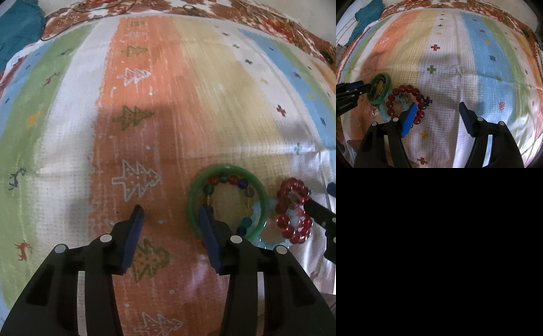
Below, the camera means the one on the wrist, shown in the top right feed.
The straight-line distance between the striped patterned cloth at (x=484, y=58) and pixel (x=404, y=117) is 7.5 inches.
Seen from the camera, the striped patterned cloth at (x=484, y=58) lies at a depth of 6.1 inches.
Between pixel (x=406, y=68) and pixel (x=403, y=44), the one lying at greater depth is pixel (x=403, y=44).
Pixel (x=404, y=117) is at a depth of 3.0 inches.
From the viewpoint of this photo, pixel (x=450, y=151) is 3.7 inches away.
The z-distance from the camera to pixel (x=384, y=105) is 4.9 inches.
Seen from the camera, pixel (x=480, y=122) lies at a depth of 2.7 inches.
